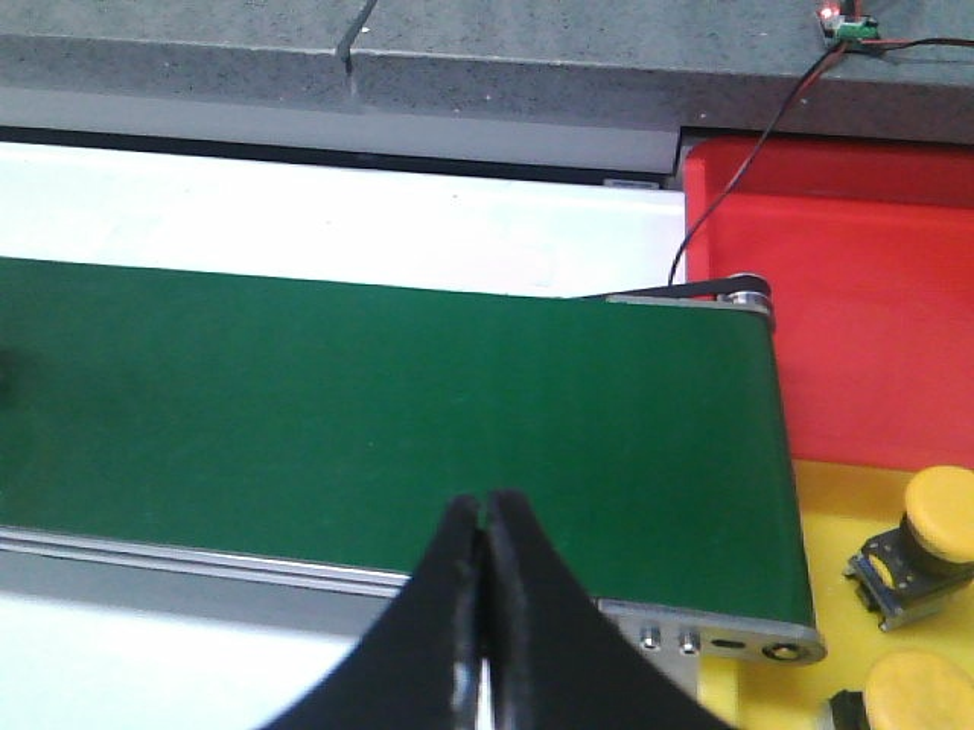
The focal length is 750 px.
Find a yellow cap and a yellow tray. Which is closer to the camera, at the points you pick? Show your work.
Yellow cap: pixel (941, 490), depth: about 28.6 cm
Yellow tray: pixel (849, 502), depth: about 35.7 cm
Depths: 28.6 < 35.7
Answer: yellow cap
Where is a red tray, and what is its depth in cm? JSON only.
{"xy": [857, 231], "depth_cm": 49.1}
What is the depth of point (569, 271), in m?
0.481
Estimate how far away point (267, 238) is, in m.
0.514
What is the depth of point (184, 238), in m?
0.518
